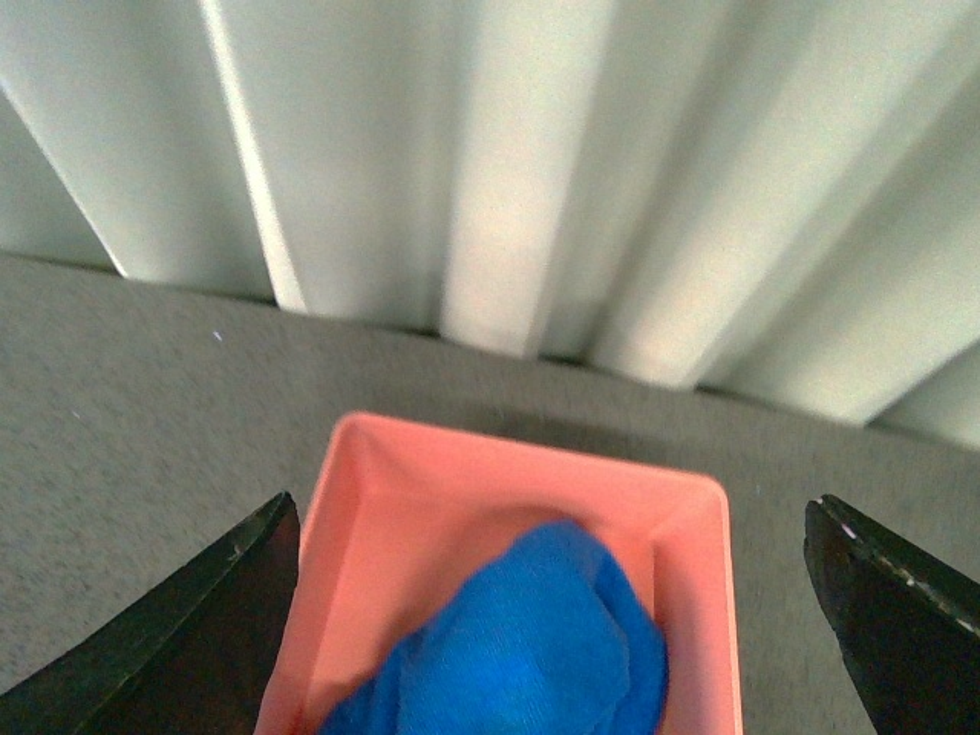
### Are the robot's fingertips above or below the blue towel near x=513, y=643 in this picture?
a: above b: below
a

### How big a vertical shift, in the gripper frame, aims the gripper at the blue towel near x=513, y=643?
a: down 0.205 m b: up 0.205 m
a

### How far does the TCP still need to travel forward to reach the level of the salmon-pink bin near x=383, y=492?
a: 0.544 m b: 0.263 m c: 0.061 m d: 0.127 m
b

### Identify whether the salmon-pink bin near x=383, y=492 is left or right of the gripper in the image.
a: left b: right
a

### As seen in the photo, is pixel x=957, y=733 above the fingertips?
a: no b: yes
a

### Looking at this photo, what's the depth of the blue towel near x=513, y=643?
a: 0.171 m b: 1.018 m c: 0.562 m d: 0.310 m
d

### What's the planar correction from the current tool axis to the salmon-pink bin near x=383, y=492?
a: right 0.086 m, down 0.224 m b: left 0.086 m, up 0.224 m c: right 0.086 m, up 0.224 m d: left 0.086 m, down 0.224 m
d

